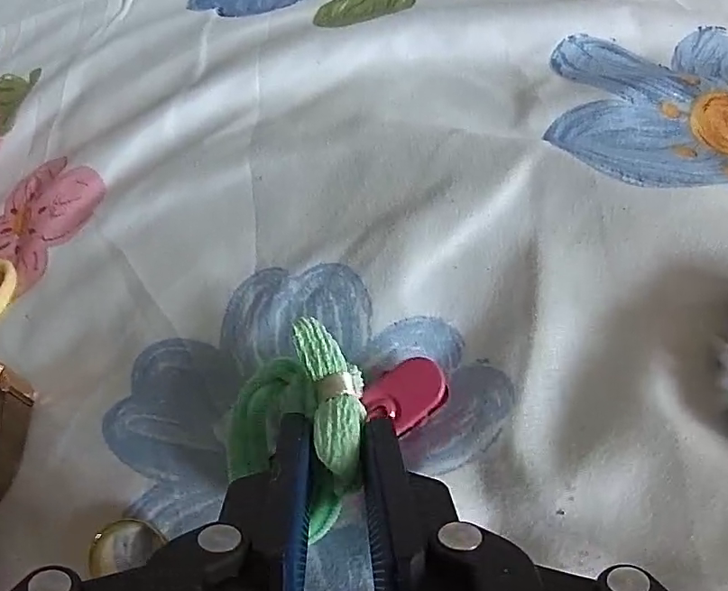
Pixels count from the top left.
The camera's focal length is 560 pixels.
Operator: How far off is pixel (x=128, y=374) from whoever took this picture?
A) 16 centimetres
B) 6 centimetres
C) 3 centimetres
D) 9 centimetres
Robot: A) 16 centimetres
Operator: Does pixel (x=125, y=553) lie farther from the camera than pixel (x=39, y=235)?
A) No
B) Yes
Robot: A) No
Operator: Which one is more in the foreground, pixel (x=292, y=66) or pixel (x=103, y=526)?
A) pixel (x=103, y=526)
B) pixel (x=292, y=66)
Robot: A) pixel (x=103, y=526)
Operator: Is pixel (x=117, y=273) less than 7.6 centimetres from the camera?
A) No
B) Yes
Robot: A) No
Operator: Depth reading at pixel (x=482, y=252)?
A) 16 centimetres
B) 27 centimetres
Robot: A) 16 centimetres
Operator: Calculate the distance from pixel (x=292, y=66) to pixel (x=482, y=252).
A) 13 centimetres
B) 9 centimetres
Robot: A) 13 centimetres
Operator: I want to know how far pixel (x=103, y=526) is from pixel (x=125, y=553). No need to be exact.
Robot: 1 centimetre
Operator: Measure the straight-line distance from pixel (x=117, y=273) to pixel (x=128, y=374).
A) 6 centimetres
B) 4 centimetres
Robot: B) 4 centimetres
